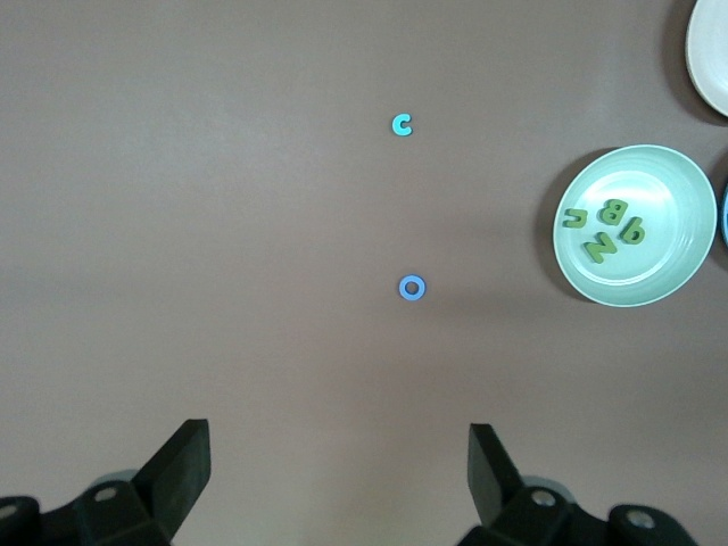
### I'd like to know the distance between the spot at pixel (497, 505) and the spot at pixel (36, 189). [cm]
65.2 cm

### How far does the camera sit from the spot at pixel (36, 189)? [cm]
55.2 cm

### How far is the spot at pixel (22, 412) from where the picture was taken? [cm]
61.6 cm

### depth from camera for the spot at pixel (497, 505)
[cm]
11.5 cm

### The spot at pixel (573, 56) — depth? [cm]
51.9 cm

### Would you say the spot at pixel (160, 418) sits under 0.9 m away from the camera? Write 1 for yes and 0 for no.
1

